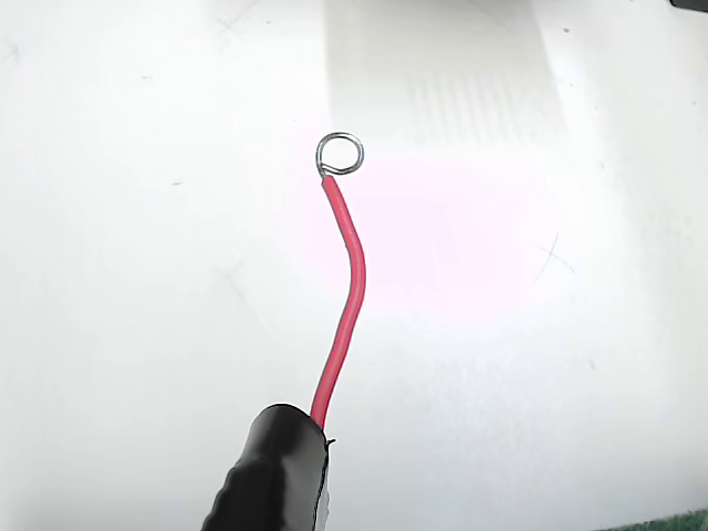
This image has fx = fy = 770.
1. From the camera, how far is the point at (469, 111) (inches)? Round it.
The camera is 11 in from the point at (469, 111).
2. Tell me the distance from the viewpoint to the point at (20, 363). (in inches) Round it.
That's 9 in.
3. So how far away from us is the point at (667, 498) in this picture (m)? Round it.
0.22 m or so.
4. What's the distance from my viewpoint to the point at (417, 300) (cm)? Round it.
Around 25 cm.
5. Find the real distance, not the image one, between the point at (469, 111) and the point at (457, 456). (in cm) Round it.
Approximately 13 cm.
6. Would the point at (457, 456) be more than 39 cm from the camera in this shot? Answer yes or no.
No
